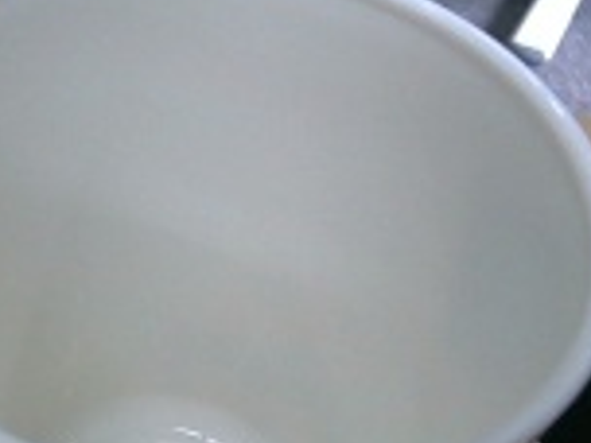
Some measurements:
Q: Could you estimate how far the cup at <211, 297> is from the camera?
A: 5.2in
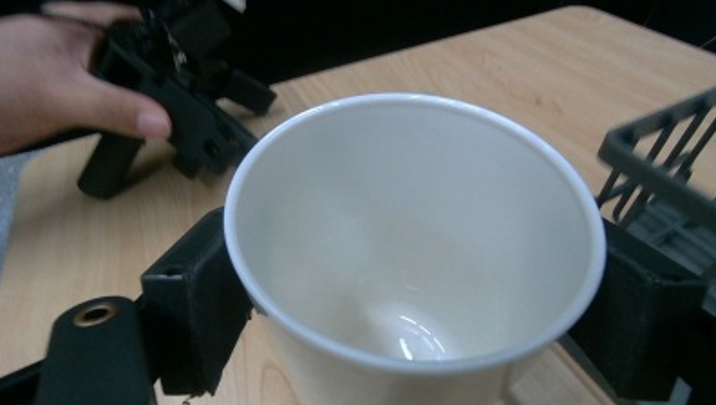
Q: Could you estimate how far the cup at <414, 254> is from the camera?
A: 5.2in
